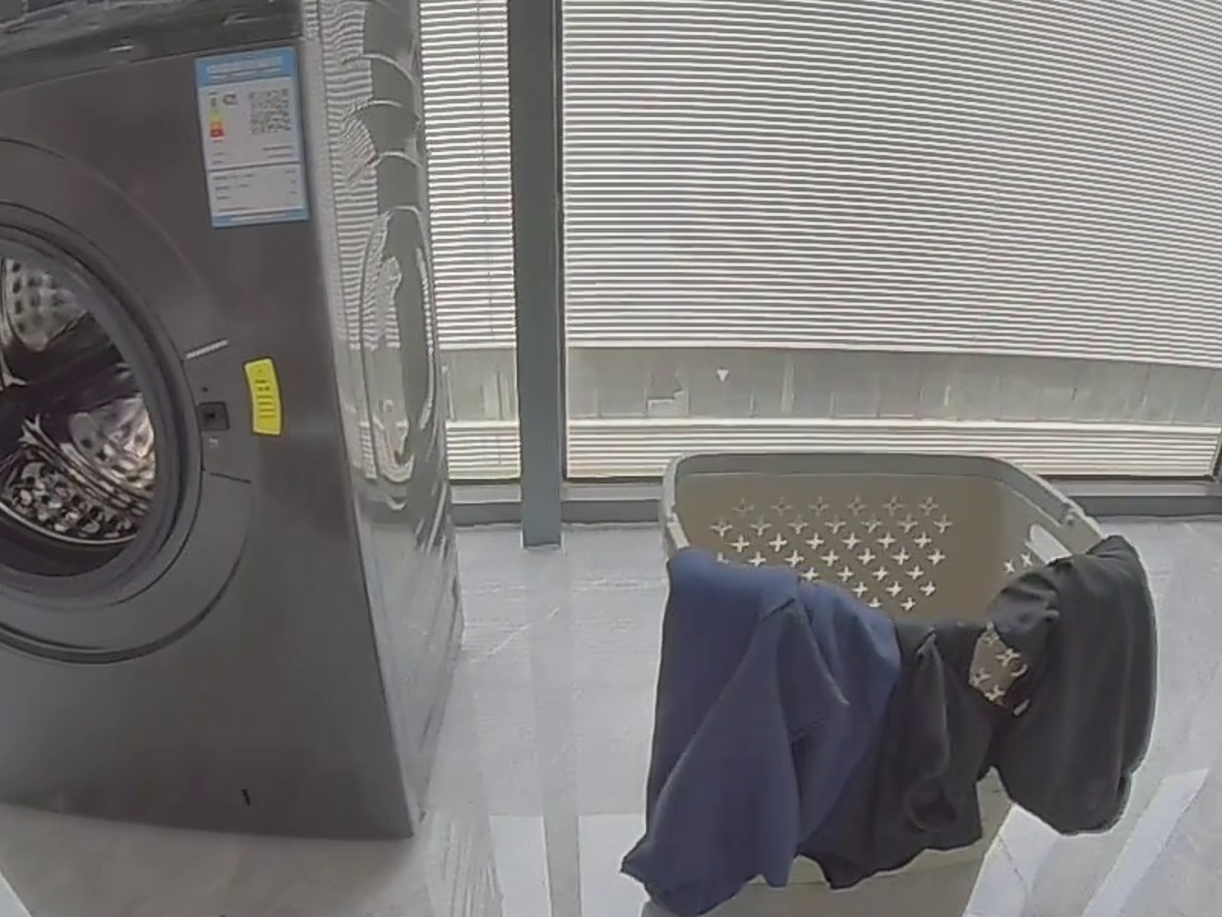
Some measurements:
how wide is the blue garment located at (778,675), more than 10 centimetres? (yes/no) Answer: Yes.
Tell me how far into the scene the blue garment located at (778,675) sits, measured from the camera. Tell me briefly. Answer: Depth: 52.3 centimetres.
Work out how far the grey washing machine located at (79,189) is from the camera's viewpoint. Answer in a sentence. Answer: The camera is 46.0 centimetres from the grey washing machine located at (79,189).
